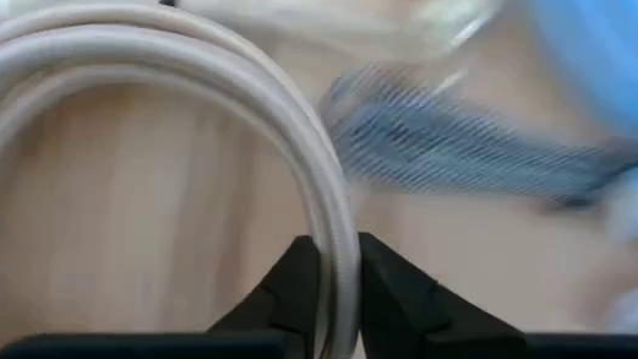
Input: Of the two, pixel (22, 81) and pixel (343, 47), which one is farther back? Reply in plain English.
Output: Pixel (343, 47) sits farther back.
Input: Of the two, pixel (446, 250) and pixel (403, 353), which one is farther back? Reply in plain English.
Output: Pixel (446, 250) sits farther back.
Input: how far between pixel (203, 218) and pixel (251, 143)
A rough figure will do. Reply in plain English.
Output: approx 29 mm
Input: Depth estimate for pixel (251, 143), please. A rough figure will do. Reply in plain English.
Output: Looks like 129 mm.
Input: What distance is pixel (131, 152) from the camera at? A rough figure will do. Reply in plain English.
Output: It's about 125 mm away.
Input: how far away is pixel (203, 218) from the camera in this shot
A rough figure will do. Reply in plain English.
Output: It's about 127 mm away.
Input: Estimate the true distance between pixel (343, 47) and pixel (131, 152). A rough figure will do. Reply in plain English.
Output: approx 78 mm
